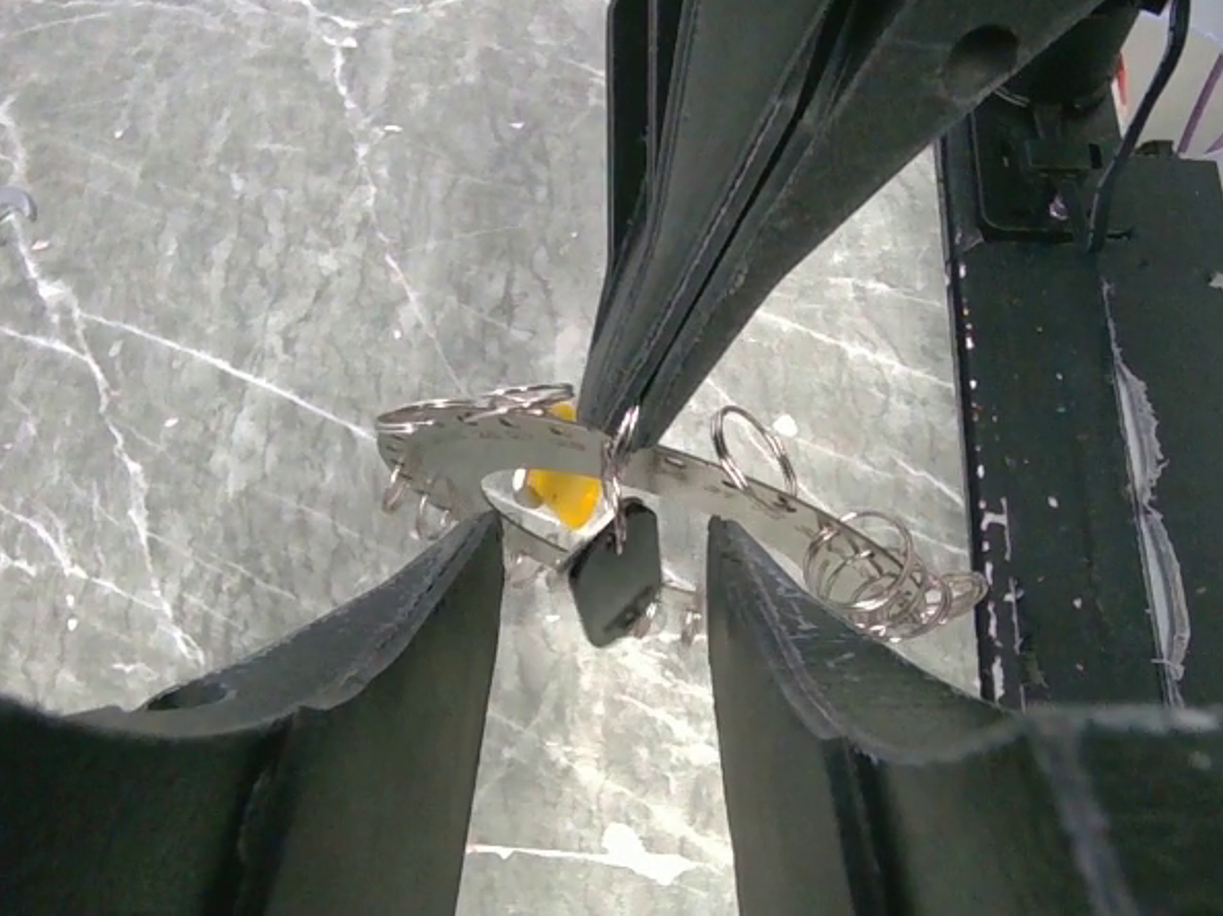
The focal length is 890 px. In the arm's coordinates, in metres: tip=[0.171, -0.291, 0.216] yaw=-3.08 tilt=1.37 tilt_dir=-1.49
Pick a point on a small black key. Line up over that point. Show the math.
Small black key: pixel (614, 575)
Spot straight below the gripper: (620, 583)
Error right in the picture: about -0.002 m
Error up in the picture: about 0.002 m
Picture right, in the arm's axes = (cos(yaw), sin(yaw)) = (cos(-3.08), sin(-3.08)) = (-0.998, -0.062)
Picture up, in the arm's axes = (-sin(yaw), cos(yaw)) = (0.062, -0.998)
Move = error right * picture right + error up * picture up = -0.002 * (-0.998, -0.062) + 0.002 * (0.062, -0.998) = (0.002, -0.002) m
Goal = tip + move = (0.171, -0.291) + (0.002, -0.002) = (0.173, -0.293) m
Length of the move = sqrt(0.002^2 + (-0.002)^2) = 0.003 m
Lined up already (within 0.02 m)? 0.003 < 0.02, so yes
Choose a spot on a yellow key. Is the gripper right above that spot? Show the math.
Yellow key: pixel (567, 492)
Spot straight below the gripper: (620, 583)
Error right in the picture: about -0.010 m
Error up in the picture: about 0.015 m
Picture right, in the arm's axes = (cos(yaw), sin(yaw)) = (cos(-3.08), sin(-3.08)) = (-0.998, -0.062)
Picture up, in the arm's axes = (-sin(yaw), cos(yaw)) = (0.062, -0.998)
Move = error right * picture right + error up * picture up = -0.010 * (-0.998, -0.062) + 0.015 * (0.062, -0.998) = (0.011, -0.014) m
Goal = tip + move = (0.171, -0.291) + (0.011, -0.014) = (0.182, -0.305) m
Length of the move = sqrt(0.011^2 + (-0.014)^2) = 0.018 m
Lined up (within 0.02 m)? 0.018 < 0.02, so yes
